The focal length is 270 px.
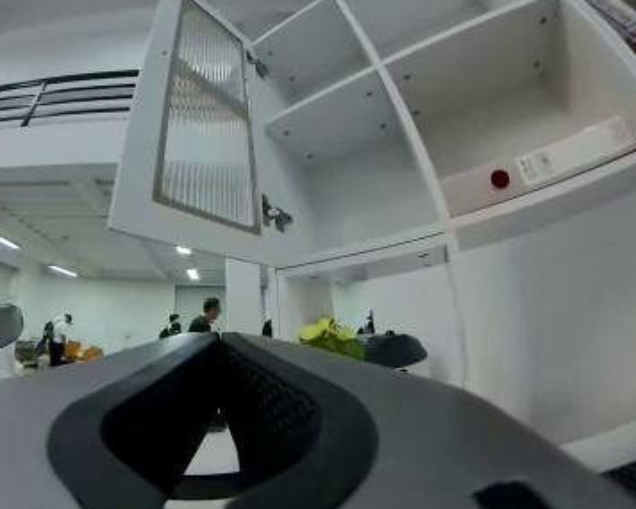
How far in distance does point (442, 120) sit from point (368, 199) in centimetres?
26.4

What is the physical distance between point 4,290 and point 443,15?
26.226 ft

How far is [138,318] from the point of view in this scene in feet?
17.247

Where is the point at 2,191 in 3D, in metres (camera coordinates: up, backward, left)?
(0.605, -1.767, 3.743)

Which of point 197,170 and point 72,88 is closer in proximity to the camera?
point 197,170

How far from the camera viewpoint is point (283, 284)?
18.83 inches

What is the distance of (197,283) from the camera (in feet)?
19.660

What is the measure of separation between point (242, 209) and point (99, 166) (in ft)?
6.622

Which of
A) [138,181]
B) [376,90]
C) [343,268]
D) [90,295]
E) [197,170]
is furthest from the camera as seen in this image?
[90,295]

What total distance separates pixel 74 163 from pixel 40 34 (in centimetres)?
278.6

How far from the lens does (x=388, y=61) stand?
0.451 m

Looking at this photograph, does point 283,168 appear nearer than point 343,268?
No

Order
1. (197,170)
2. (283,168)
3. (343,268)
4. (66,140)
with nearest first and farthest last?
(197,170)
(343,268)
(283,168)
(66,140)

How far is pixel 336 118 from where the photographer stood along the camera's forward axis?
22.87 inches

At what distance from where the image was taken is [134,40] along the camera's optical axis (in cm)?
213.9

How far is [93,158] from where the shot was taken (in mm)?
1502

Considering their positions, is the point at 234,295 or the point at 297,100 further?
the point at 234,295

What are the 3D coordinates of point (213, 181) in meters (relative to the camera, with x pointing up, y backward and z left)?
(0.109, -0.375, 0.153)

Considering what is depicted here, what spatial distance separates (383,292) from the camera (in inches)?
68.83

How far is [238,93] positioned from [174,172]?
306mm

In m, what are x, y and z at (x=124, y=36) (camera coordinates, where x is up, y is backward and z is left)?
(2.743, -2.092, 2.244)

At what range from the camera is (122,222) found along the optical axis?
0.231 metres

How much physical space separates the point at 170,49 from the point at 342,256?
46.3cm
